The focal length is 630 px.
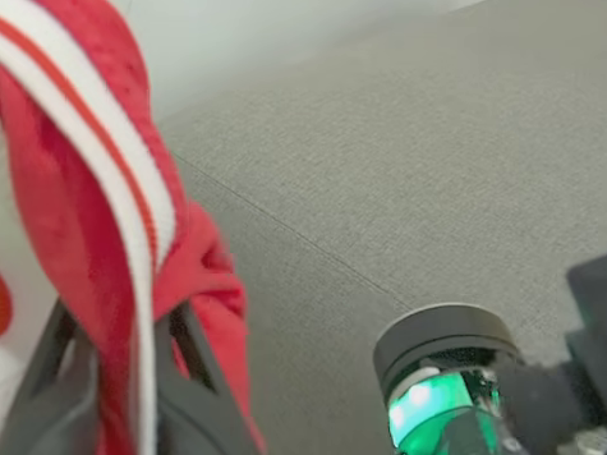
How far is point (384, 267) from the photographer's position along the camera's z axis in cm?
51.0

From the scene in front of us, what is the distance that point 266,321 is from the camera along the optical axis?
534mm

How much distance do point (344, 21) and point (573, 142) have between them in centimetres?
66.5

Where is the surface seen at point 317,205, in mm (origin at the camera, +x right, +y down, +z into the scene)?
(10, -19, 543)

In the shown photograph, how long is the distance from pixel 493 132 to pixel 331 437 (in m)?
0.314

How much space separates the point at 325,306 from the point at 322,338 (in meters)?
0.025

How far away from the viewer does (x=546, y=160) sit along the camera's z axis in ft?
2.012

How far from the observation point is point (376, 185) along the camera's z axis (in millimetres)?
560

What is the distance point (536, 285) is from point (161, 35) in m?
0.588

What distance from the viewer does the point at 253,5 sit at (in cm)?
98.3

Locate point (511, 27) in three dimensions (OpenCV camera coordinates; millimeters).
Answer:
(238, -239, 851)

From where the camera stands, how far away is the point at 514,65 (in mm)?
759

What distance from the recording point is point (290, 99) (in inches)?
25.71

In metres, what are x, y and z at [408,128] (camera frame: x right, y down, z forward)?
(0.091, -0.091, 0.628)

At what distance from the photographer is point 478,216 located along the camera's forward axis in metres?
0.547

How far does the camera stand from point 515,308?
0.487m
